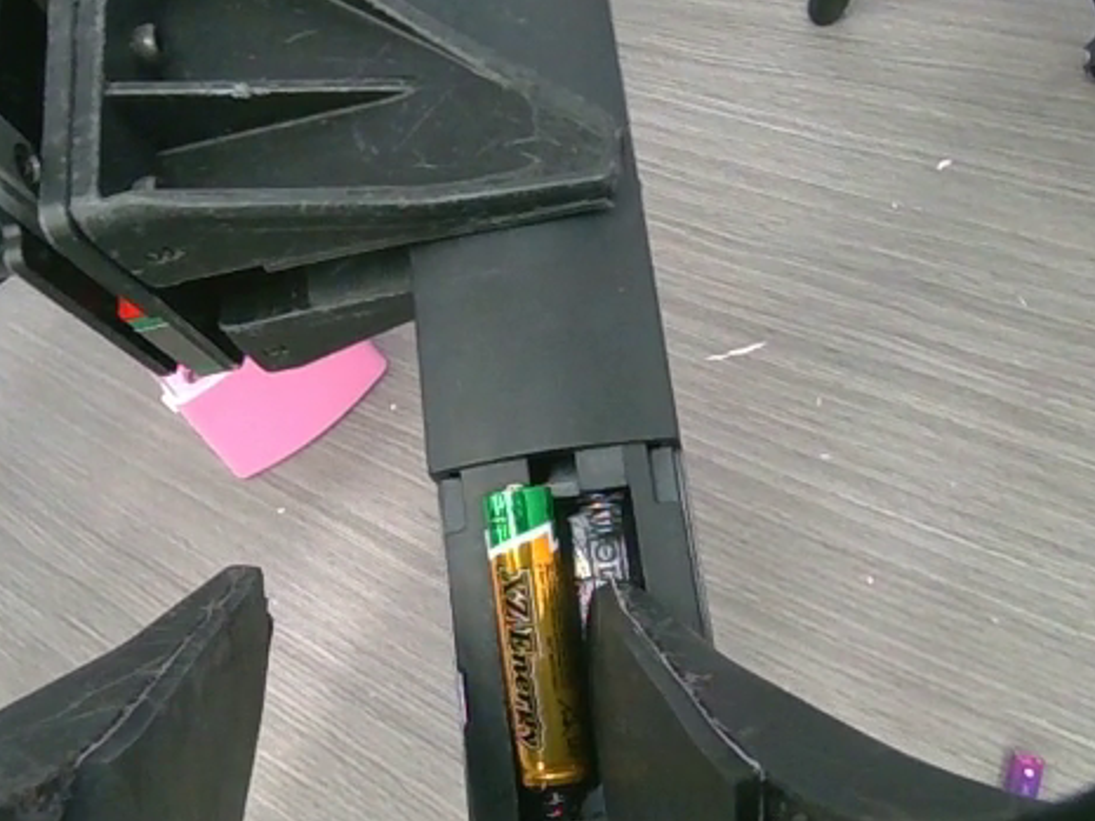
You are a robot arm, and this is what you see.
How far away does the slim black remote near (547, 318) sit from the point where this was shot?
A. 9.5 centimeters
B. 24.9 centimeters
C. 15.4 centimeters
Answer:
C.
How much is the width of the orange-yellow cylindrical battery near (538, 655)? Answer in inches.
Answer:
0.4 inches
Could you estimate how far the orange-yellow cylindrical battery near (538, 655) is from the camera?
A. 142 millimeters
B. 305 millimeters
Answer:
A.
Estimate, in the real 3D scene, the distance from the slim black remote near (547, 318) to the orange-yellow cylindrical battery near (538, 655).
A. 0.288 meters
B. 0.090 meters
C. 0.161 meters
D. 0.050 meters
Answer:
D.
